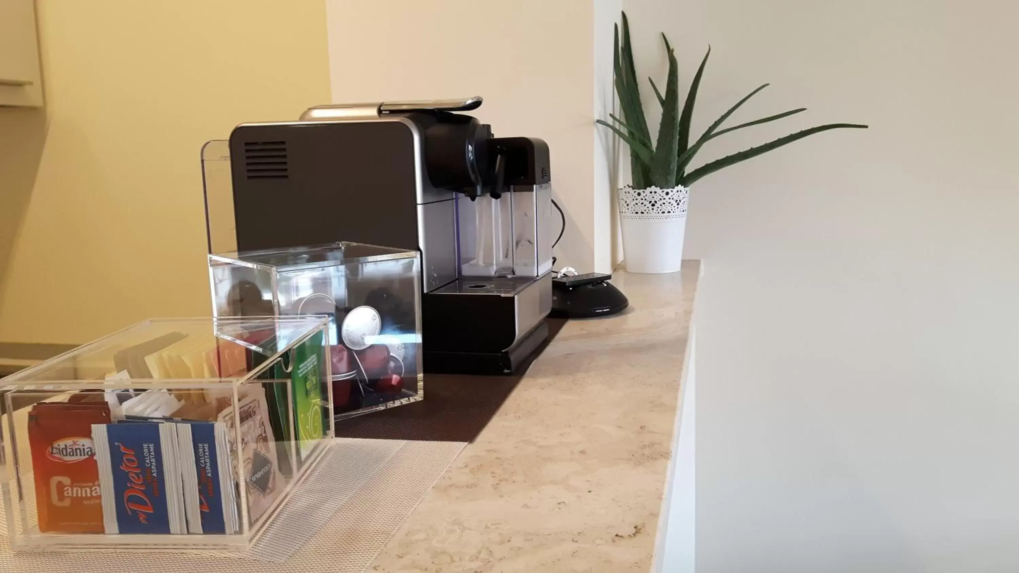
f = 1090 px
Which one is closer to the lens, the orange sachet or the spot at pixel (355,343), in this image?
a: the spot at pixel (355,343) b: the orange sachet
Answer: b
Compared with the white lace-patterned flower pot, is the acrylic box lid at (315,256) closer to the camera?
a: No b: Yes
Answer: b
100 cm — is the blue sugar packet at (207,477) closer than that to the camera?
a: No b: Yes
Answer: b
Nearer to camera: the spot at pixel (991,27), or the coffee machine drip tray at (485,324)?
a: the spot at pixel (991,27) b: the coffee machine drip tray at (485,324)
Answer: b
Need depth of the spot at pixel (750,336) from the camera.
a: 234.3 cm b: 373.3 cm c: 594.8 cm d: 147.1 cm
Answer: d
